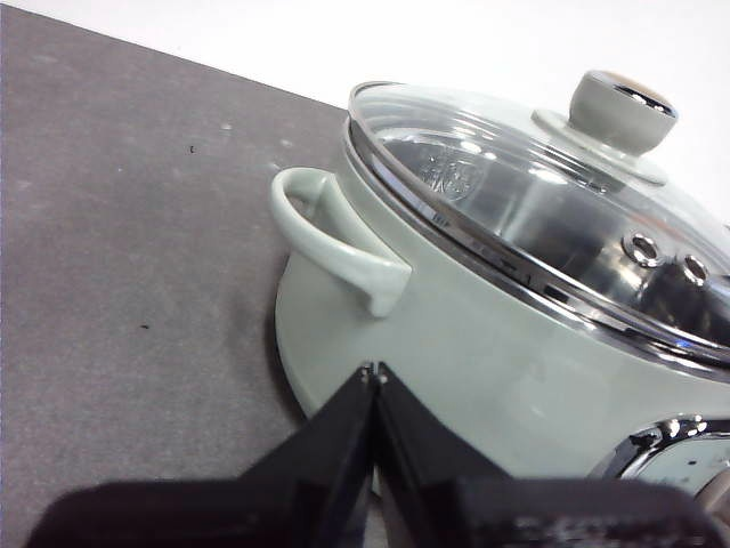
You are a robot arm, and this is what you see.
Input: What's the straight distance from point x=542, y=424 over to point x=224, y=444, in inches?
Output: 5.6 inches
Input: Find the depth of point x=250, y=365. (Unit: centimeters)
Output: 28.3 centimeters
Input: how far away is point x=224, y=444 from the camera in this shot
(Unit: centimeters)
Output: 23.8 centimeters
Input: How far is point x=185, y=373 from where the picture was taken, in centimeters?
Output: 26.3 centimeters
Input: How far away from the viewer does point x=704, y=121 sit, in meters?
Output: 0.881 meters
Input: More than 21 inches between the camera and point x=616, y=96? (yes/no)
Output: No
